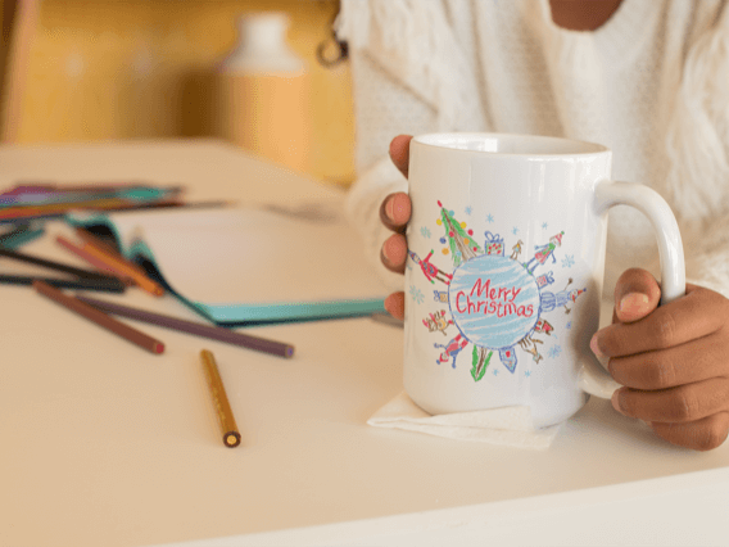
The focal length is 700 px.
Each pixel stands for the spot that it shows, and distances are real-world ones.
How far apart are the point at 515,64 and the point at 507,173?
34 centimetres

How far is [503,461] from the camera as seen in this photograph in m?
0.29

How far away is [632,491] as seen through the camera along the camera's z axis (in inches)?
10.6

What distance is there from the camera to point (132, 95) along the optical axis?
2.92 meters

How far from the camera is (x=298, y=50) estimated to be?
319 centimetres

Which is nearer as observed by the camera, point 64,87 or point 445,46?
point 445,46

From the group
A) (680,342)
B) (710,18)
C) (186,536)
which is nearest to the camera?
(186,536)

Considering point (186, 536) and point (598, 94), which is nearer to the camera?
point (186, 536)

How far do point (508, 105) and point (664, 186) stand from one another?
15 cm

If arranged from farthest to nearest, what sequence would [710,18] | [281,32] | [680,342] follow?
[281,32] > [710,18] > [680,342]

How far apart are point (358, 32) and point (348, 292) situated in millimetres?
204

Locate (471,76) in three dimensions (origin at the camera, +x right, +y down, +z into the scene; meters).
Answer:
(0.09, -0.17, 0.60)

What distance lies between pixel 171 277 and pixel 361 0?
0.26 metres

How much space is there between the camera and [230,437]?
1.00 ft

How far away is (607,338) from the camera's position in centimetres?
30

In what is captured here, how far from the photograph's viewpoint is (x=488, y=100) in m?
0.60

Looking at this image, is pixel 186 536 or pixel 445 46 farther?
pixel 445 46

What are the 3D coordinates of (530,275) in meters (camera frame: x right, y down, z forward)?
(0.07, 0.00, 0.29)

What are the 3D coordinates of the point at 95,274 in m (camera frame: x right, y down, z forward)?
(-0.21, 0.00, 0.56)

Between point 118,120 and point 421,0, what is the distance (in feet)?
8.73

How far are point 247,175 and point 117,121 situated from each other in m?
2.07

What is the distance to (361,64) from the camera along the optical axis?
0.58 meters

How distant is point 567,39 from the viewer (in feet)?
1.67
